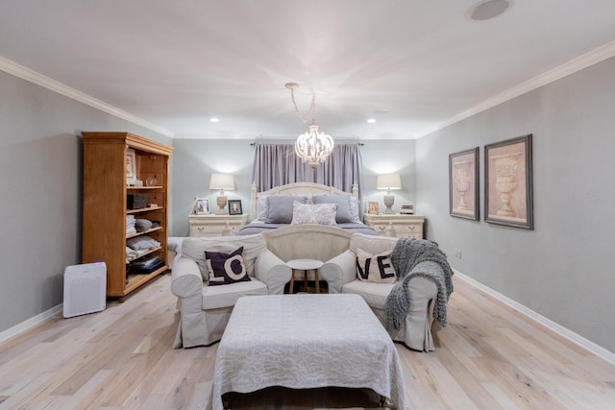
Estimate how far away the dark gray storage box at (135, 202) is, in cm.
410.9
